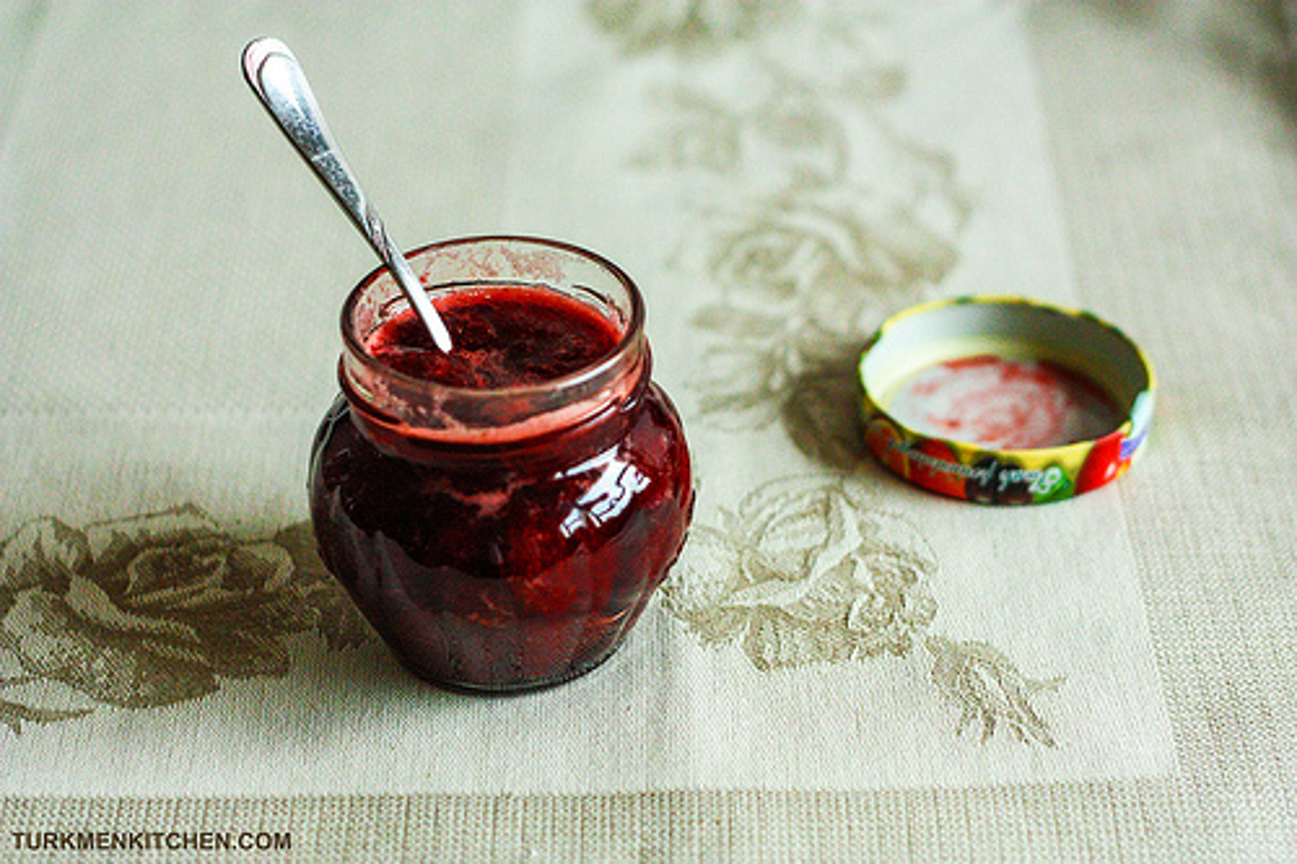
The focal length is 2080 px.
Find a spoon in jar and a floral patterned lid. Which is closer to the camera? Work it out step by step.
Spoon in jar: at (330, 164), depth ≈ 43.2 cm
Floral patterned lid: at (1005, 398), depth ≈ 56.3 cm
Compare the depths: 43.2 < 56.3
Closer: spoon in jar
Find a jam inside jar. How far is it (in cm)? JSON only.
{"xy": [501, 465], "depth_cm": 43.0}
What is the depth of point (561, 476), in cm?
43.3
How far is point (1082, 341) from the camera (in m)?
0.570
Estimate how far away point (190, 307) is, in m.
0.603
